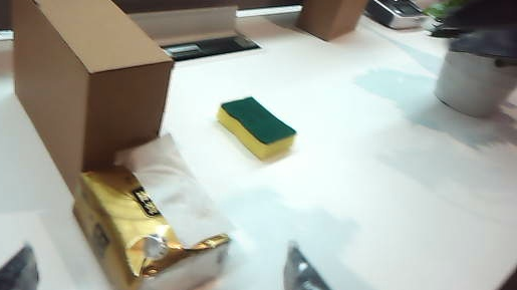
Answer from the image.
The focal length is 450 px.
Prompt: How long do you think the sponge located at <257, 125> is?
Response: 11.8 centimeters

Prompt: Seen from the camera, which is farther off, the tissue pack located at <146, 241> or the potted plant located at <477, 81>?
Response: The potted plant

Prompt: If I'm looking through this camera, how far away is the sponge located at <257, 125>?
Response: 65.9 centimeters

